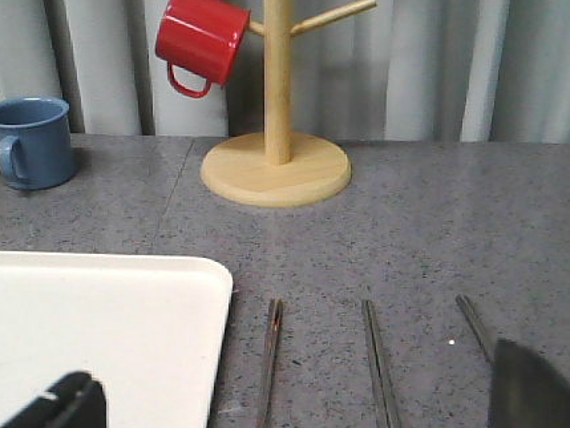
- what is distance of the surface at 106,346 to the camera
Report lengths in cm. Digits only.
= 42.5
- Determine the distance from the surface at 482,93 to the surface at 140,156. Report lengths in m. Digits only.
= 0.363
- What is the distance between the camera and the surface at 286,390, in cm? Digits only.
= 39.6
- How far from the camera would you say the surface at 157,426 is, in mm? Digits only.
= 370
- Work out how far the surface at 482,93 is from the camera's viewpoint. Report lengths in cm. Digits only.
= 69.2
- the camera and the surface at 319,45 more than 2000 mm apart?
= No.
